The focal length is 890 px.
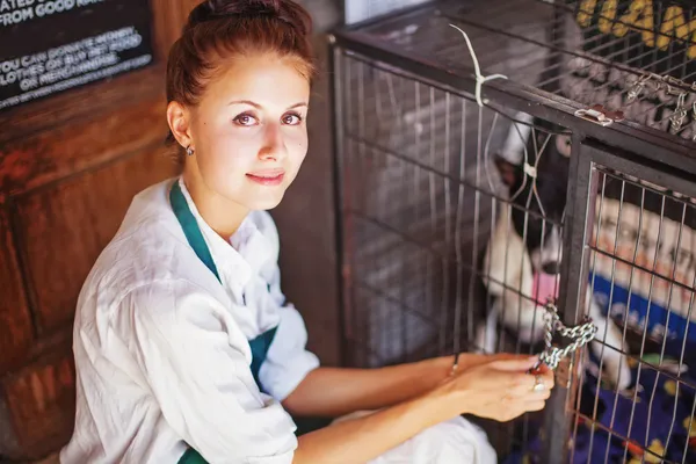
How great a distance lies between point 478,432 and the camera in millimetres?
1623

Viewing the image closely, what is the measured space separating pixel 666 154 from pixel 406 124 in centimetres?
81

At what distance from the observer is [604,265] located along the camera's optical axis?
1.81 meters

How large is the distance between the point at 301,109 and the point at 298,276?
794mm

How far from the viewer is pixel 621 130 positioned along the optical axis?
131 cm

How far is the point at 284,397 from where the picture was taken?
5.52 feet

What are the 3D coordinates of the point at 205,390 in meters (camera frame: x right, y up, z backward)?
(-0.20, -0.23, -1.27)

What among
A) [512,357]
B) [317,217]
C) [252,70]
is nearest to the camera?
[252,70]

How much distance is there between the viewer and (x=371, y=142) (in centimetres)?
183

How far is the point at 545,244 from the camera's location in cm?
183

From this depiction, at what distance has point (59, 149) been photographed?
1.53 meters

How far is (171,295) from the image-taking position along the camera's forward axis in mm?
1264

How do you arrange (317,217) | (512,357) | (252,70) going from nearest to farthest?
(252,70), (512,357), (317,217)

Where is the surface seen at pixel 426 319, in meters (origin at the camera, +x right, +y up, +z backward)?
(0.18, -0.20, -2.03)

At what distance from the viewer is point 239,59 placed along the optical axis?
130cm

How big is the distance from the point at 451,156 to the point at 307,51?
0.79m

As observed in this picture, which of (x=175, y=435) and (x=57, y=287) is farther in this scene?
(x=57, y=287)

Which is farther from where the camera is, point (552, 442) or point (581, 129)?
point (552, 442)

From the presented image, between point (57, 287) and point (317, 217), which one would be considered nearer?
point (57, 287)

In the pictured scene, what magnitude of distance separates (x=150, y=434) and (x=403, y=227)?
0.91 metres

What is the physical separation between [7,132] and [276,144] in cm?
47

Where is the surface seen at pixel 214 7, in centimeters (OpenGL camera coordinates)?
(-20, 33, -132)

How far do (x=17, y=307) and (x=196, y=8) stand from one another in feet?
2.07
